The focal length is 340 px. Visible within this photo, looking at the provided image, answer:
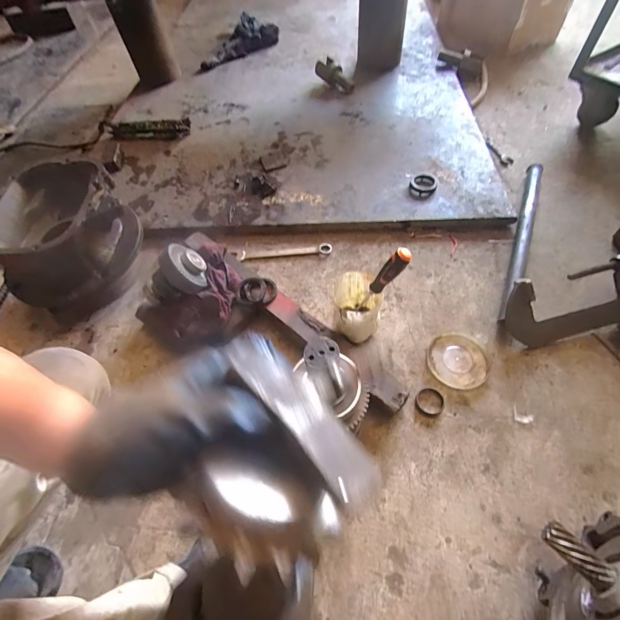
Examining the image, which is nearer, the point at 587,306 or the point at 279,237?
the point at 587,306

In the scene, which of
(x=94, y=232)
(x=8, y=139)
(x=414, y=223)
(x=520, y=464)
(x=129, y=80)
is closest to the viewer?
(x=520, y=464)

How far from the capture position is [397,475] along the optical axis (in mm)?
558

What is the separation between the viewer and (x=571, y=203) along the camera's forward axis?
2.850 feet

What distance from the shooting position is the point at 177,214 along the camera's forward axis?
909 mm

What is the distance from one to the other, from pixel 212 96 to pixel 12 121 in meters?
0.796

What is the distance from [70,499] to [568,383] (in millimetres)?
901

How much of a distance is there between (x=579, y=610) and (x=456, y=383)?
12.79 inches

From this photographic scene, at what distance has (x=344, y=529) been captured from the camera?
51.8cm

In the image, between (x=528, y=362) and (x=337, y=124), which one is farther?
(x=337, y=124)

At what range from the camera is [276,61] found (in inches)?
56.27

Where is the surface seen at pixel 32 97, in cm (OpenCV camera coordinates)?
(-121.2, -92.8, 146.7)

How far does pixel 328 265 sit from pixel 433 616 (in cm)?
65.6

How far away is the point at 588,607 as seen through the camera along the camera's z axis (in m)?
0.366

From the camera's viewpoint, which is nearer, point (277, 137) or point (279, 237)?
point (279, 237)

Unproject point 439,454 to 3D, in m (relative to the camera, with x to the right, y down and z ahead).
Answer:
(0.219, 0.245, 0.568)

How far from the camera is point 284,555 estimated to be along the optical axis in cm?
16.4

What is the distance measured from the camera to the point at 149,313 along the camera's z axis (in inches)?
27.84

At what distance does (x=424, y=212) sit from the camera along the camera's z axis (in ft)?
2.773

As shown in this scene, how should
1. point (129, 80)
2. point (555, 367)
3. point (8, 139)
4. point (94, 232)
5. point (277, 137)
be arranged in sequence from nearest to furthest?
point (555, 367) → point (94, 232) → point (277, 137) → point (8, 139) → point (129, 80)

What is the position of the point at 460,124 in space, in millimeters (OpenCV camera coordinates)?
(467, -576, 1043)

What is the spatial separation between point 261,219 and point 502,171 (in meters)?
0.692

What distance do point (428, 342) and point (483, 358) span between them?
0.103 m
